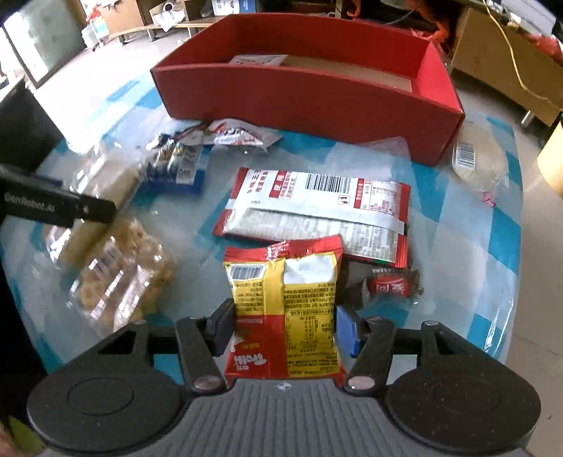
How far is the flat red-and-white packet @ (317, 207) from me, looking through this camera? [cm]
It's 17 cm away.
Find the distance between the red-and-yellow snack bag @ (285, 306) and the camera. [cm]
Roughly 13 cm.
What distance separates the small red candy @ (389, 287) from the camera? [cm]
Depth: 15 cm.
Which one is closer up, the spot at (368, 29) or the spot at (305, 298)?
The closer one is the spot at (305, 298).
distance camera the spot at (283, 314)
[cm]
Close to 13 cm.
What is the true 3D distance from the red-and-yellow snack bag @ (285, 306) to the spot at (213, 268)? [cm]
approx 7 cm
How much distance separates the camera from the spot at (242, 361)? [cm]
The camera is 12 cm from the spot at (242, 361).
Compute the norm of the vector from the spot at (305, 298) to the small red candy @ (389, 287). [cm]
Approximately 6 cm.
